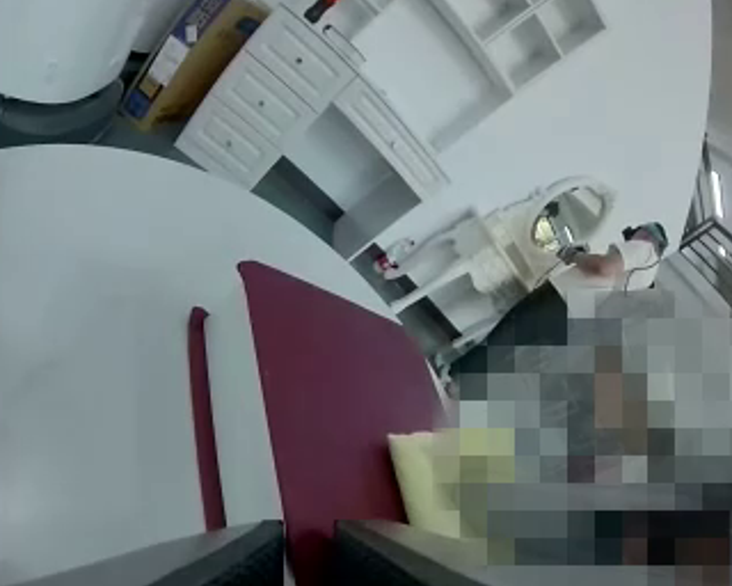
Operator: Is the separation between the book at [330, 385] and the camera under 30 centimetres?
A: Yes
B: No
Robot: A
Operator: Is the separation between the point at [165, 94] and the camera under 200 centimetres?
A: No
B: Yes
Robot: B
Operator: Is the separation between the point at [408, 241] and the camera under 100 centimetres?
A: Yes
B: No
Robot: B
